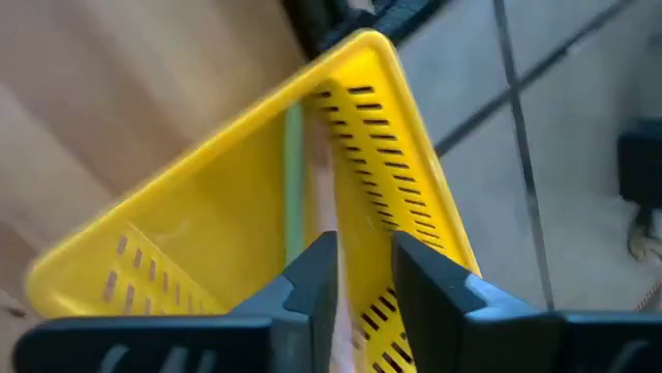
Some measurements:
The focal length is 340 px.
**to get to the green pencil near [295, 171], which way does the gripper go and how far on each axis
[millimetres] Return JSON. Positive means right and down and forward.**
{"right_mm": -30, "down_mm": -7, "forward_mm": 55}

